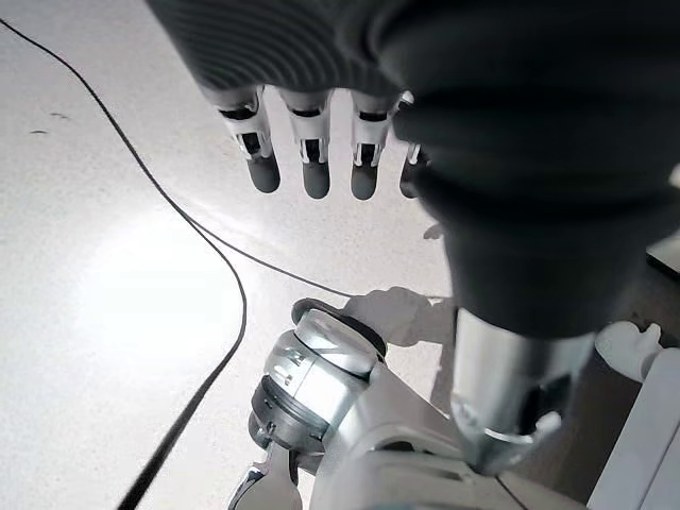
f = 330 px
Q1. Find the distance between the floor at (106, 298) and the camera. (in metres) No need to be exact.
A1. 0.63 metres

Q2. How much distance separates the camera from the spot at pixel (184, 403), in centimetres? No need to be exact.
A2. 62 centimetres

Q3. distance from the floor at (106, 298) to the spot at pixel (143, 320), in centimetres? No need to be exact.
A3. 8 centimetres

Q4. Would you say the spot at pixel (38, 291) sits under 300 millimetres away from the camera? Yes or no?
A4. no

